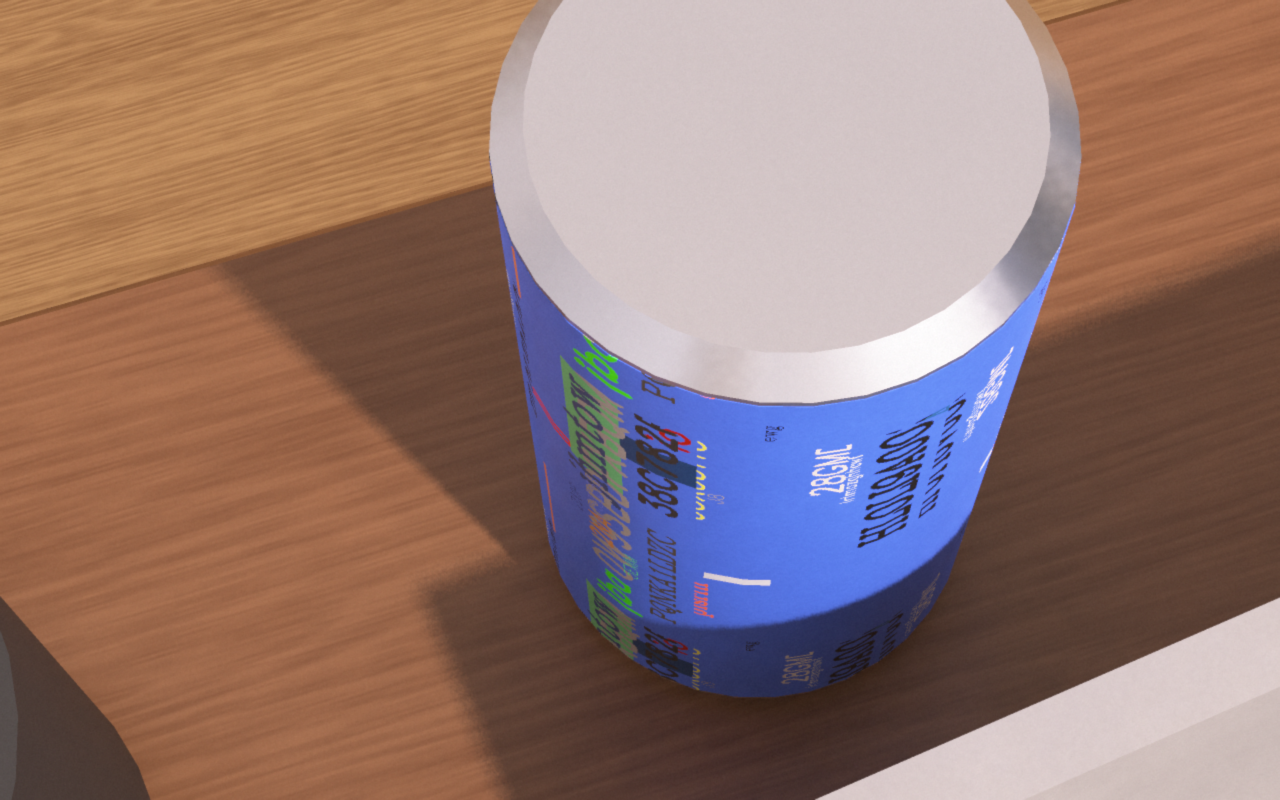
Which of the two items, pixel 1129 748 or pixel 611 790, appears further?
pixel 611 790

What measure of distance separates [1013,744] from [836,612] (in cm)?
4.6

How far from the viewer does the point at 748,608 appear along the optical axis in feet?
0.996

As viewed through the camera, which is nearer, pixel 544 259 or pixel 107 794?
pixel 544 259

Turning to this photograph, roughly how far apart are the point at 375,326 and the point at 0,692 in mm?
122

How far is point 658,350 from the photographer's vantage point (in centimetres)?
24.0

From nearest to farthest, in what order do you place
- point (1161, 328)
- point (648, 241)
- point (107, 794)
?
1. point (648, 241)
2. point (107, 794)
3. point (1161, 328)

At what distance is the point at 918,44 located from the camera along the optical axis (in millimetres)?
252

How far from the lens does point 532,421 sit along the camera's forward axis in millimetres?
304

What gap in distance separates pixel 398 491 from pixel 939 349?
0.469 ft

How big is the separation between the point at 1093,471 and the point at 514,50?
0.146 m

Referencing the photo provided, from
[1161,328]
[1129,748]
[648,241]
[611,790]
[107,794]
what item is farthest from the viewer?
[1161,328]

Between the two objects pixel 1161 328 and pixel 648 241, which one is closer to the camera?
pixel 648 241

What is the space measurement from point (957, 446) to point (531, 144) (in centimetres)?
6.5

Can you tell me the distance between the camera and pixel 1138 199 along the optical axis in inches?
15.02

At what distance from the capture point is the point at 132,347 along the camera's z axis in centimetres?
37.3

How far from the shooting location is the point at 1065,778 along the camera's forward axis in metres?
0.267

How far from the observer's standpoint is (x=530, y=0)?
149.0 centimetres

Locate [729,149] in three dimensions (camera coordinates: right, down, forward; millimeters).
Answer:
(10, -27, 247)

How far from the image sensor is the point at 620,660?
35.1 centimetres

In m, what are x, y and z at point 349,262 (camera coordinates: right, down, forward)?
(-0.049, -0.023, 0.379)

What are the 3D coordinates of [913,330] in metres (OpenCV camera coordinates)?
(0.029, -0.007, 0.238)

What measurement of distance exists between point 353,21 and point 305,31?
0.105 feet
